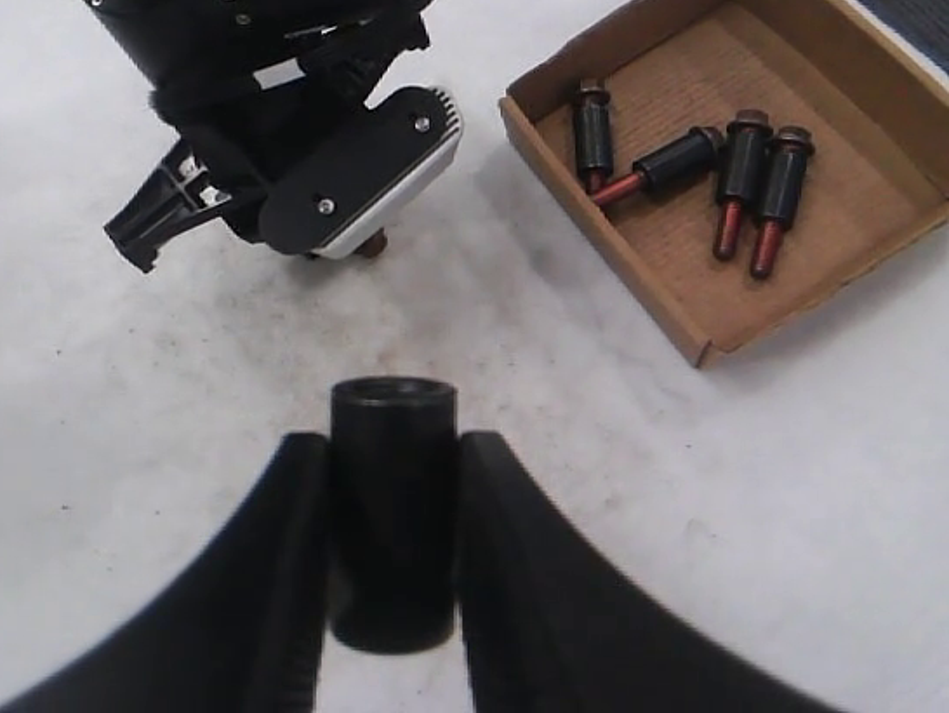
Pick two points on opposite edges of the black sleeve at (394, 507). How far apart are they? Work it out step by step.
True size ≈ 3.5 cm
Opposite edges: (394, 376), (394, 654)
Size in the image = 654 - 376 = 278 px
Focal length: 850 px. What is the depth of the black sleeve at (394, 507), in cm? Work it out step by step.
Distance = focal length × true size / size in the image = 850 × 3.5 / 278 = 10.7 cm
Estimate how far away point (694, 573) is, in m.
0.36
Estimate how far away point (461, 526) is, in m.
0.11
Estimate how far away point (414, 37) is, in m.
0.29
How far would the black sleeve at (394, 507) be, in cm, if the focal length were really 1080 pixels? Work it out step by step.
Distance = focal length × true size / size in the image = 1080 × 3.5 / 278 = 13.6 cm
